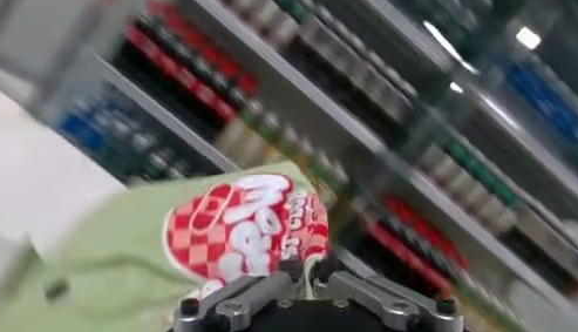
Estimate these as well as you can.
Q: Say the depth of pixel [106, 161]. Give it in metres.
A: 1.24
Q: Say the depth of pixel [100, 85]. Give it in metres.
A: 1.41
Q: Say the depth of pixel [456, 137]. Give it in metres.
A: 1.32
